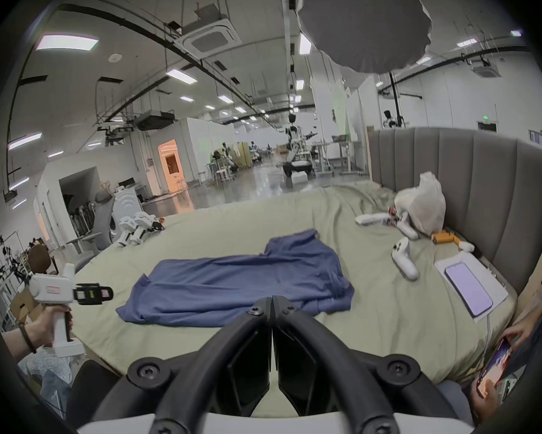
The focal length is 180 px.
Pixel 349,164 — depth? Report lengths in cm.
Somewhere near 361 cm.
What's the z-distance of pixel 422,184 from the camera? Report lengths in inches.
The camera is 17 in from pixel 422,184.
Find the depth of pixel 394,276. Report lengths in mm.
344 mm, roughly.
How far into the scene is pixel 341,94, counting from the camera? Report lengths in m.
Approximately 3.17 m.
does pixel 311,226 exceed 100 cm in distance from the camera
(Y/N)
N
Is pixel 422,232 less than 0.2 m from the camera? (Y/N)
N
